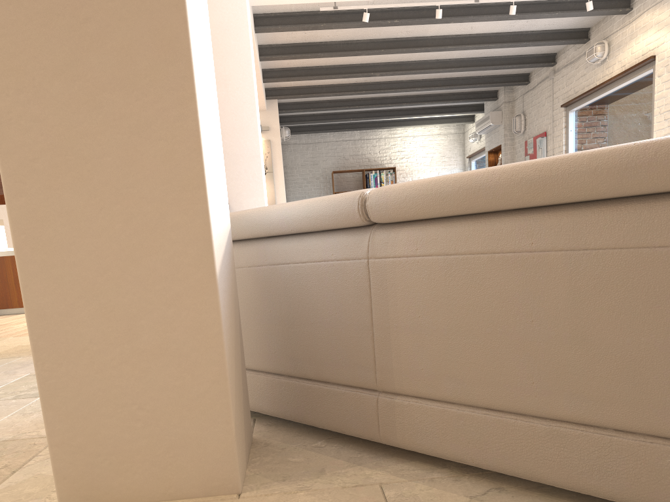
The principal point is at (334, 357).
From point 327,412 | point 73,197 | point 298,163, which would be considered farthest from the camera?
point 298,163

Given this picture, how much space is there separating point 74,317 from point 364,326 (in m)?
0.72

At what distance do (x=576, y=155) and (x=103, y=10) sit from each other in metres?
1.03

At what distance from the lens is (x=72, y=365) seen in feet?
4.41

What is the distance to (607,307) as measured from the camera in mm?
1082

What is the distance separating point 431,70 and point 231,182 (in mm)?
4434

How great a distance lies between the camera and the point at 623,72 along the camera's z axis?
20.9 ft

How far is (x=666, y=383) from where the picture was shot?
104cm

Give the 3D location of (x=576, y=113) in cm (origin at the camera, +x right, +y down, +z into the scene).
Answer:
(327, -331, 773)

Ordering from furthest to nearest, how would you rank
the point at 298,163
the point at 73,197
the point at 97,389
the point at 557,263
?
the point at 298,163, the point at 97,389, the point at 73,197, the point at 557,263

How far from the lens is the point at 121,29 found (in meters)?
1.22

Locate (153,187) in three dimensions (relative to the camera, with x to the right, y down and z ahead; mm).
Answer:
(-409, -384, 1286)

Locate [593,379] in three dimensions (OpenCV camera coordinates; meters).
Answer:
(0.51, 0.04, 1.13)

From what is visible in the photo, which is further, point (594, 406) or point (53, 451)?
point (53, 451)

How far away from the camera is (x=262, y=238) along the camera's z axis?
1.86m

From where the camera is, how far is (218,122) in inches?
64.5

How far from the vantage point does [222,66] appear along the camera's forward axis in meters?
4.69

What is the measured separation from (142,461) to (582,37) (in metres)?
7.93

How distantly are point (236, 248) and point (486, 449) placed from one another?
1.07m

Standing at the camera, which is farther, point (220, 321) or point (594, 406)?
point (220, 321)

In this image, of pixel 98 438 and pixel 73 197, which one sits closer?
pixel 73 197

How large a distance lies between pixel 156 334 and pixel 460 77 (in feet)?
29.0

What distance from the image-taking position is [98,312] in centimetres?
133
